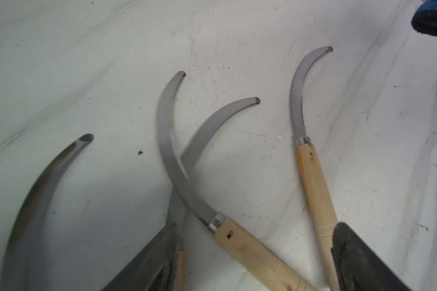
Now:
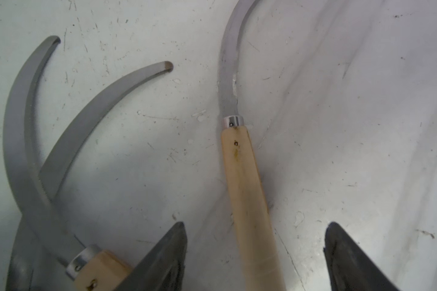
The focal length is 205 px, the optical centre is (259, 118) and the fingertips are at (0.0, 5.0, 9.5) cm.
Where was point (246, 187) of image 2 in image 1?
[319, 181]
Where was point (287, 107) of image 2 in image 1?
[333, 135]
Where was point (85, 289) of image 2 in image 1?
[225, 236]
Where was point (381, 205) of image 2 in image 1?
[395, 206]
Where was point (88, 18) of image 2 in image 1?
[203, 62]
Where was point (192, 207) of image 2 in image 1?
[277, 195]
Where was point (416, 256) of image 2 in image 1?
[418, 241]
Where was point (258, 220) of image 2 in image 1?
[328, 202]
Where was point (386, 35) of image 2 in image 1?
[389, 97]
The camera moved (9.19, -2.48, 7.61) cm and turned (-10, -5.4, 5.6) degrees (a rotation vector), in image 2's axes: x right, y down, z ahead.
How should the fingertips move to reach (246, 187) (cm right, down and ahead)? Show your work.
Match in image 1: (319, 181)
Lens distortion: small
Corrected for the turn = (319, 181) rotated by (10, 5.4, -5.6) degrees = (342, 138)
Parallax in x = 342 - 246 = 96 px
Pixels from centre = 342 - 259 = 83 px
Depth = (focal length * move right - pixels from centre * move ahead) / parallax = (205 * 9.19 - 83 * 7.61) / 96 = (1883.95 - 631.63) / 96 = 1252.32 / 96 = 13.0 cm
Right of the camera: about -0.9 cm
Down from the camera: about 4.1 cm
Offset = (right, down, depth) - fingertips = (-0.9, 4.1, 13.0) - (0.0, 5.0, 9.5) = (-0.9, -0.9, 3.5) cm
Would the fingertips close on that exact spot? no
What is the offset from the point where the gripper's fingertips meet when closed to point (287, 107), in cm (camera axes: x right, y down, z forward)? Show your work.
Match in image 1: (333, 135)
Lens distortion: small
Corrected for the turn = (333, 135) rotated by (10, 5.4, -5.6) degrees = (356, 90)
Parallax in x = 356 - 287 = 69 px
Pixels from centre = 356 - 259 = 97 px
Depth = (focal length * move right - pixels from centre * move ahead) / parallax = (205 * 9.19 - 97 * 7.61) / 69 = (1883.95 - 738.17) / 69 = 1145.78 / 69 = 16.6 cm
Right of the camera = (x - centre x) * depth / focal length = (287 - 259) * 16.6 / 205 = 2.3 cm
Down from the camera = (y - centre y) * depth / focal length = (107 - 118) * 16.6 / 205 = -0.9 cm
Offset = (right, down, depth) - fingertips = (2.3, -0.9, 16.6) - (0.0, 5.0, 9.5) = (2.3, -5.9, 7.1) cm
Would the fingertips close on that exact spot? no
